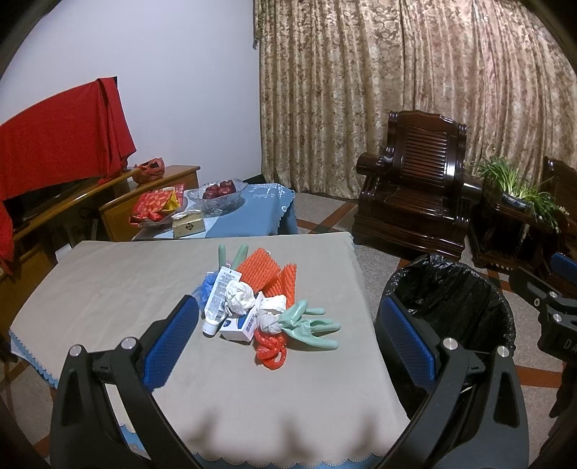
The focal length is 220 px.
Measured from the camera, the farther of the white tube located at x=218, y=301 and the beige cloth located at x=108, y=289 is the beige cloth.
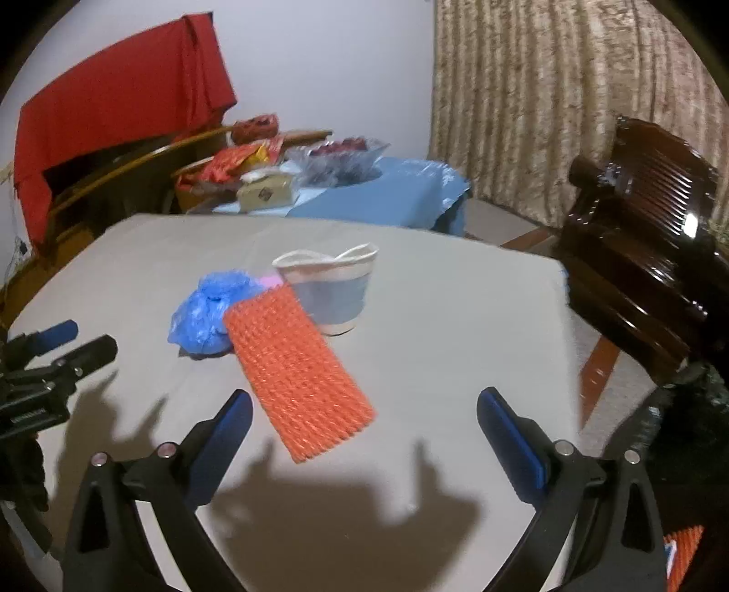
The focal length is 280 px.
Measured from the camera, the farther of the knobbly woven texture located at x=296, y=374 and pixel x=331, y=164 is pixel x=331, y=164.
